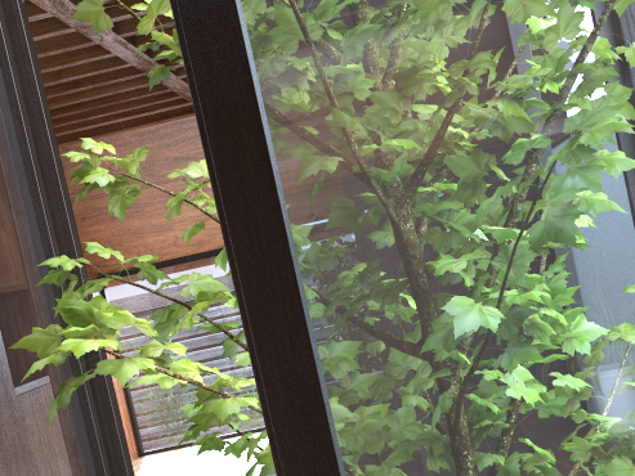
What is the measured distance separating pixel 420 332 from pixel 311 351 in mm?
91

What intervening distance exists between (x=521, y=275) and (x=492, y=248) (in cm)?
3

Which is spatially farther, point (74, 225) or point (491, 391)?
point (74, 225)

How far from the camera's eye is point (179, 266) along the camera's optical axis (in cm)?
947

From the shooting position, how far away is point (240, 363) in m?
1.93

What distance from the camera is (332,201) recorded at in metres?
0.93

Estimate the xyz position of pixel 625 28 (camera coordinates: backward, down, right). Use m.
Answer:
(-0.91, -0.16, 0.24)

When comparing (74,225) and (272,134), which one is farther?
(74,225)

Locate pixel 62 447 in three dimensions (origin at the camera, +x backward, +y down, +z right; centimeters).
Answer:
(-279, 51, -63)

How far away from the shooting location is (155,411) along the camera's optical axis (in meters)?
9.49

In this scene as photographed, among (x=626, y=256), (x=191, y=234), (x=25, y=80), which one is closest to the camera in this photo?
(x=626, y=256)

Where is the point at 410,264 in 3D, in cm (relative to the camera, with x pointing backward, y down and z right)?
(-93, 2, 8)

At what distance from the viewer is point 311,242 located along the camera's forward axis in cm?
93

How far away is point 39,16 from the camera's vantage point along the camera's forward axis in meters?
3.95

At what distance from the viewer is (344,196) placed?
93 centimetres

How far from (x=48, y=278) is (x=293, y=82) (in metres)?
1.21

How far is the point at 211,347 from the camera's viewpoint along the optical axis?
945cm

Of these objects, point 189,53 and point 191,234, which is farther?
point 191,234

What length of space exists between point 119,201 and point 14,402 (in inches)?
20.1

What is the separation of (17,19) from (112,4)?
118cm

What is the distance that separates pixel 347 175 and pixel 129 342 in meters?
8.77

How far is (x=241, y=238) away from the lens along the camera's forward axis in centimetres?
92

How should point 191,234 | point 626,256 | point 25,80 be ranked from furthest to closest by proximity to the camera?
point 25,80 → point 191,234 → point 626,256
